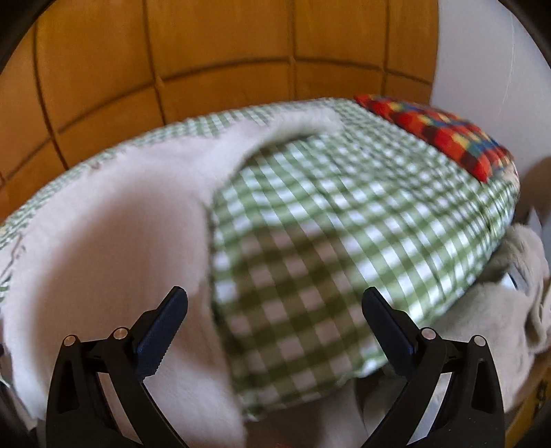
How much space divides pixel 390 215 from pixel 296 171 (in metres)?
0.129

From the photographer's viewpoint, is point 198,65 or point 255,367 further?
point 198,65

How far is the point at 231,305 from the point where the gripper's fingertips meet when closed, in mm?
42

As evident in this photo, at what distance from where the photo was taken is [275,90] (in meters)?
0.535

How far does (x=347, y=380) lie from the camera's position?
127 millimetres

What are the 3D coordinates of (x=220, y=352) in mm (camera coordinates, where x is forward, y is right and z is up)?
(126, -38, -85)

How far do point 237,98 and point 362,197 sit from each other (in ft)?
1.615

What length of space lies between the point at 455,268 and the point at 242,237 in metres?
0.228

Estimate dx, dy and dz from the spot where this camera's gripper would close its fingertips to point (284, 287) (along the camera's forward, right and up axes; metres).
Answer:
(0.026, 0.006, -0.007)

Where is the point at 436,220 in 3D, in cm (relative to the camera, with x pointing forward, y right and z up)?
(19.3, 18.5, 1.2)

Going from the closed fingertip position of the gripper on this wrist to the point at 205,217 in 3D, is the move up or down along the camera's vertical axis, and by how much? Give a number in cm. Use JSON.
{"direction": "up", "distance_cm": 4.8}

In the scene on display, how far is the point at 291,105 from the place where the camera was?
1.618 feet

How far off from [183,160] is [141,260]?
0.552 feet

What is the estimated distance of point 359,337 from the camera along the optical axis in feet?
0.437

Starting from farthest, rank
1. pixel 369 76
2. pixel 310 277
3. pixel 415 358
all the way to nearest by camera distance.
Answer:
pixel 369 76
pixel 310 277
pixel 415 358

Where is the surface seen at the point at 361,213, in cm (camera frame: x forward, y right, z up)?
(20.9, 9.0, 1.7)

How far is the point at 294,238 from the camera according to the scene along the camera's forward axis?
18.5 cm

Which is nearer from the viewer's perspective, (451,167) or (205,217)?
(205,217)

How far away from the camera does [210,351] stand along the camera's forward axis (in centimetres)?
12.5

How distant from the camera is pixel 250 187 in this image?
23.4 cm

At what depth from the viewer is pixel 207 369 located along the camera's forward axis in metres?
0.116

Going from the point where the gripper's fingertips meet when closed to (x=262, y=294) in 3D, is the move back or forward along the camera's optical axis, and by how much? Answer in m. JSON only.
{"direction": "forward", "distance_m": 0.022}

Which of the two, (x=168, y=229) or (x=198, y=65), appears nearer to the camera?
(x=168, y=229)

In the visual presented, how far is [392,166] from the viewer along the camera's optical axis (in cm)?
28.7

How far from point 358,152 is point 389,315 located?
0.998 feet

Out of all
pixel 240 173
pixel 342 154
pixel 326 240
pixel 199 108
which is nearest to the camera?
pixel 326 240

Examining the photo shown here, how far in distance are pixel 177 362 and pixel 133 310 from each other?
0.056m
